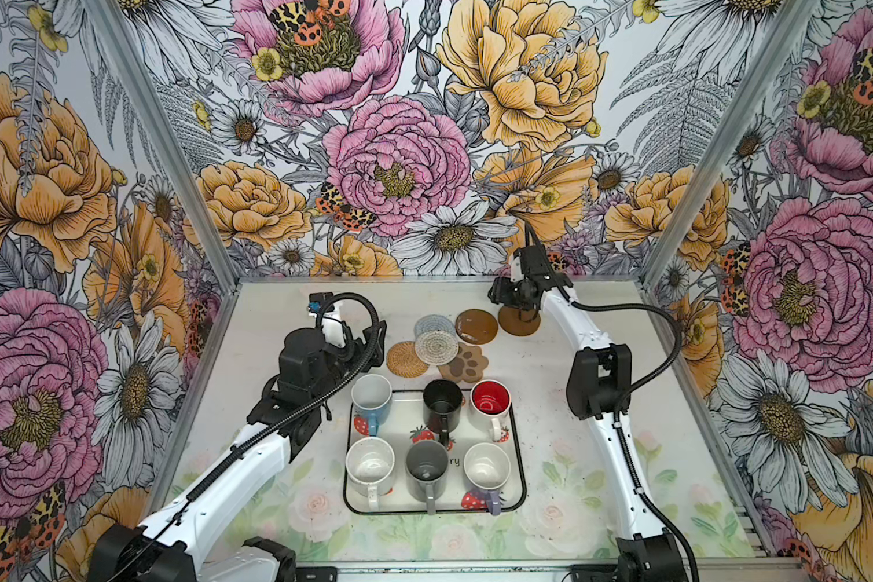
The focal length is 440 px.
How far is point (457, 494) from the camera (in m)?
0.86
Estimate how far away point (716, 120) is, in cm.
95.0
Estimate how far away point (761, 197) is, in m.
0.88
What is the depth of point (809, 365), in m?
0.77
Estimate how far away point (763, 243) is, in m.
0.88
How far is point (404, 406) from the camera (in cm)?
99.1
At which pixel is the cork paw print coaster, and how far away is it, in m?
(469, 364), 1.060 m
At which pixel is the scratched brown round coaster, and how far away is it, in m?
(476, 326), 1.146 m
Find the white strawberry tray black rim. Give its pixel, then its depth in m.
(406, 466), 0.787 m
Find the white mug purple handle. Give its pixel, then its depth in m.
(486, 467), 0.871 m
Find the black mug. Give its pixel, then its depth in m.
(441, 399), 0.935 m
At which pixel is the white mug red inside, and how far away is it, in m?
(489, 401), 0.965 m
